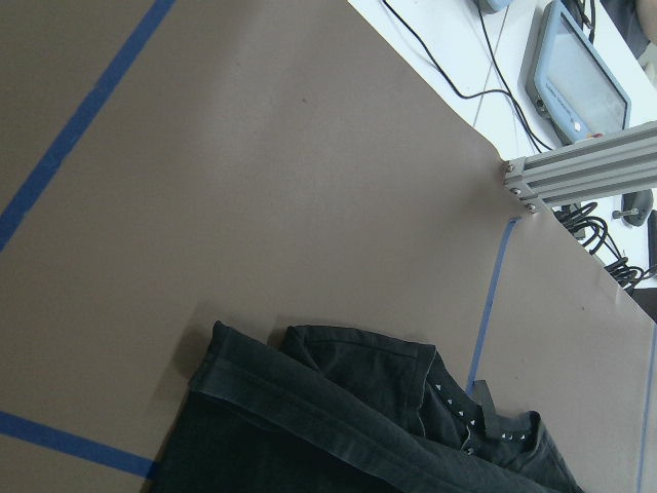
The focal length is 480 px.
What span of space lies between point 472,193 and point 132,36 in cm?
34.8

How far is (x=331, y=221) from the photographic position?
38.7 cm

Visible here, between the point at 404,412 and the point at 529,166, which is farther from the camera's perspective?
the point at 529,166

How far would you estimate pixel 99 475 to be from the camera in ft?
0.878

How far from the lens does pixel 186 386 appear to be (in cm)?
30.4

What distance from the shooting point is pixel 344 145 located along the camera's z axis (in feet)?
1.331

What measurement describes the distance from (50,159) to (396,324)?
0.937ft

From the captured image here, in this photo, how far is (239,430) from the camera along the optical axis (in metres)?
0.318

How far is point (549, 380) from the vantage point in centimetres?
54.9

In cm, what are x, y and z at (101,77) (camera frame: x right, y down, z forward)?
(-14.0, -10.6, 29.4)

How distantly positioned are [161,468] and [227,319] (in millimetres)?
98

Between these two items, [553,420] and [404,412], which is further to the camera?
[553,420]

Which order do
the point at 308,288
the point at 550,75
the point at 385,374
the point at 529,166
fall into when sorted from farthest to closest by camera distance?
the point at 550,75
the point at 529,166
the point at 385,374
the point at 308,288

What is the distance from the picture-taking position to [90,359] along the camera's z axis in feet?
0.892

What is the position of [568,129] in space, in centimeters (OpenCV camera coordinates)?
(40.8, -20.4, 81.4)

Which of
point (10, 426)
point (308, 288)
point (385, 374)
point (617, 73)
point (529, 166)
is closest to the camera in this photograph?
point (10, 426)

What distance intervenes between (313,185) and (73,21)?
0.627ft

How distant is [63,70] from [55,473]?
228 millimetres

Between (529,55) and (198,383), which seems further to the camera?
(529,55)

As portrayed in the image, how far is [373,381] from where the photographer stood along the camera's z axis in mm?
387

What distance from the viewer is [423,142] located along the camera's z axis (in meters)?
0.467

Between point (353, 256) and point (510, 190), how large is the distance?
242 millimetres

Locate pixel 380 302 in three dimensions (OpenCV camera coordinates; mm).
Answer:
(44, 45, 408)
